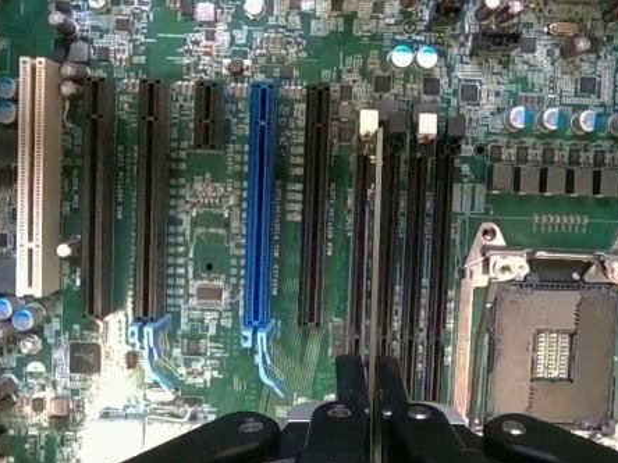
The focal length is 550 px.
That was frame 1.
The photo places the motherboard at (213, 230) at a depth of 8 inches.
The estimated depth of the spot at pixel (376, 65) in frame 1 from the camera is 8 inches.
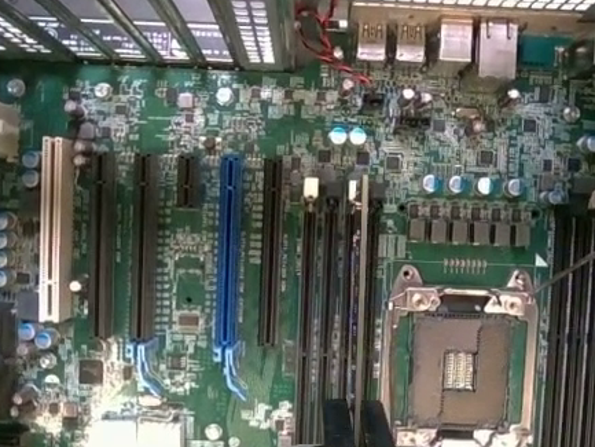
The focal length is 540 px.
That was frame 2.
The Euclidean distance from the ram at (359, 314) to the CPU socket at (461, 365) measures 2 inches.
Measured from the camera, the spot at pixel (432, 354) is 10 inches away.
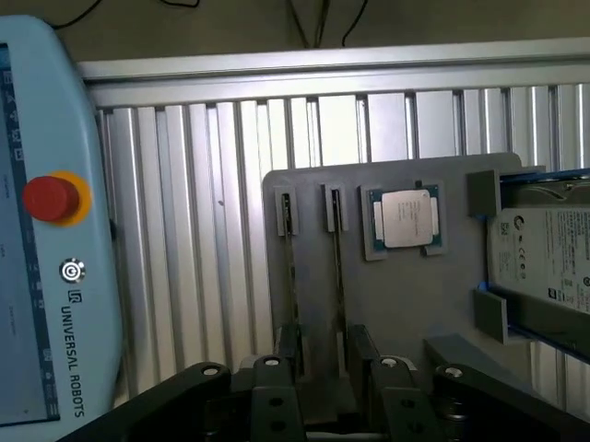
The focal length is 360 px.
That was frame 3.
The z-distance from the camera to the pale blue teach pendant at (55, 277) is 10 inches.
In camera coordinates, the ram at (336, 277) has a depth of 11 inches.
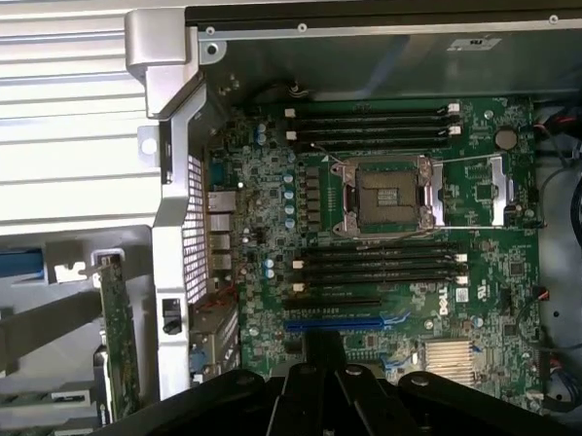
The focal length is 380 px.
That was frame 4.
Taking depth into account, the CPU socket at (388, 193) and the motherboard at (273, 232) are 4 inches apart.
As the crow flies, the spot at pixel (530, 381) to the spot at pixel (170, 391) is 13 inches.
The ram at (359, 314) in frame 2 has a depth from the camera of 10 inches.
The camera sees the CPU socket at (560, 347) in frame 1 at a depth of 8 inches.
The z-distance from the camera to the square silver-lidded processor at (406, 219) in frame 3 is 11 inches.
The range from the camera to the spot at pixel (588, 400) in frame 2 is 10 inches.
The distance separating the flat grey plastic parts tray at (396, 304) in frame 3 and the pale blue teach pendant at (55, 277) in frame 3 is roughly 10 inches.
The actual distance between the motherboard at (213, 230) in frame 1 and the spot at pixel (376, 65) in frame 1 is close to 3 inches.
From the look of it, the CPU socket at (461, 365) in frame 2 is 10 inches from the camera.
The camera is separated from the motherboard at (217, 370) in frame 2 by 10 inches.
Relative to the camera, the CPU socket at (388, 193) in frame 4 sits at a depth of 14 inches.
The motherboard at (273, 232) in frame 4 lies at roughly 14 inches from the camera.
